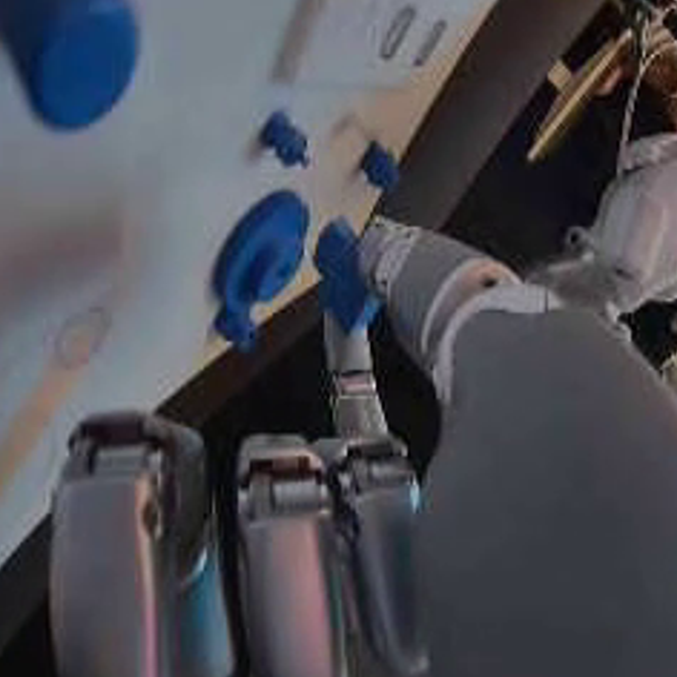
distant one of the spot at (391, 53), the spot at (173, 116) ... The spot at (391, 53)
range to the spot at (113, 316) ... 0.15 meters
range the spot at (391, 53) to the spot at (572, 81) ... 1.53 meters
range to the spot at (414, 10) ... 0.16 meters
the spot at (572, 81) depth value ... 1.22 meters
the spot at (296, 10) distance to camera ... 0.12 meters
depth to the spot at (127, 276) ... 0.15 meters
